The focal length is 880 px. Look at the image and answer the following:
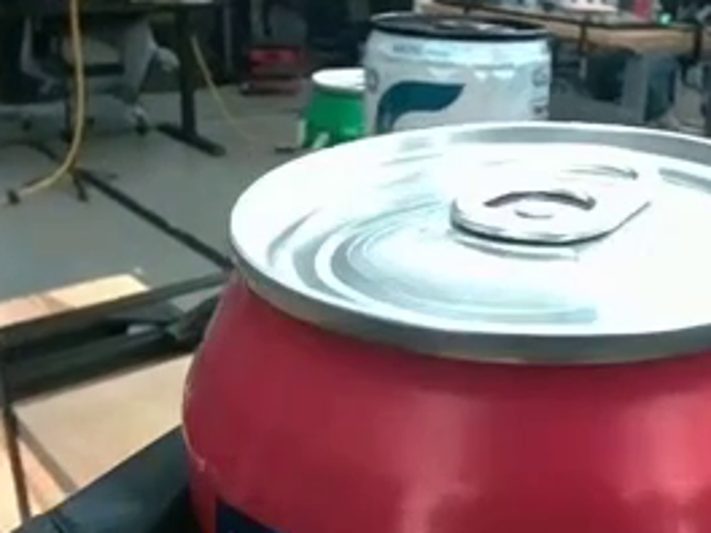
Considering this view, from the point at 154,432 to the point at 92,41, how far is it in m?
4.35

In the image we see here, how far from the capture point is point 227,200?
3716 mm

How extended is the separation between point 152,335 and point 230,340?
662 mm

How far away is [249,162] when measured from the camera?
13.965 ft

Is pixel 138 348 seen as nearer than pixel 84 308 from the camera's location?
Yes

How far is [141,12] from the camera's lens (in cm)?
434.2

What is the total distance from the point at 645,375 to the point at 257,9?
5.63m

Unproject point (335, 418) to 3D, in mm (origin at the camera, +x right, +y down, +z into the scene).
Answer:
(-1, 11, 61)

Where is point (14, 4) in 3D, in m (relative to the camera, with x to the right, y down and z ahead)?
(-1.390, -1.082, 3.833)

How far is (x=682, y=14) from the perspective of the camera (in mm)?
3202

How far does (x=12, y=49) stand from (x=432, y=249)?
4.82 meters

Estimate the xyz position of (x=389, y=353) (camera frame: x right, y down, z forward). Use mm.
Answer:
(3, 6, 61)

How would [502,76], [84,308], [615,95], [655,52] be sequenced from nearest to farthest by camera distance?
[502,76] < [84,308] < [655,52] < [615,95]

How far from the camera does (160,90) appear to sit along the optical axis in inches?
194.59

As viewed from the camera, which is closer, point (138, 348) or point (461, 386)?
point (461, 386)

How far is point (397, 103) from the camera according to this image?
25.3cm

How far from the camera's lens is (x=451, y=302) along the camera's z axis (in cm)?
6.2

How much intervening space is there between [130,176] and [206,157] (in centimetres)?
42.5

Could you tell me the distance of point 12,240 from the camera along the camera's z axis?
131.00 inches

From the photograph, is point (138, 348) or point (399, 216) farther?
point (138, 348)

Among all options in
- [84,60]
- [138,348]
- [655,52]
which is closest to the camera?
[138,348]

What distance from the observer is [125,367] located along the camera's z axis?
2.295ft
